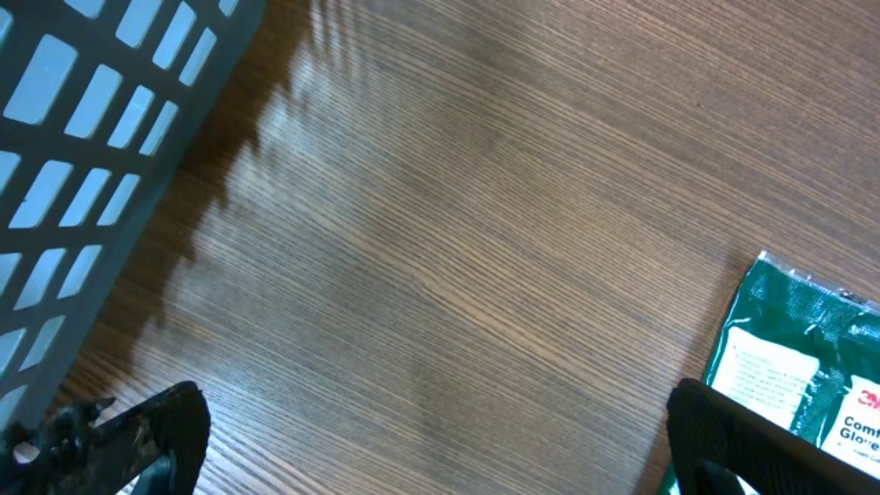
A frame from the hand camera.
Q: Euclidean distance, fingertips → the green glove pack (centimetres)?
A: around 25.2 centimeters
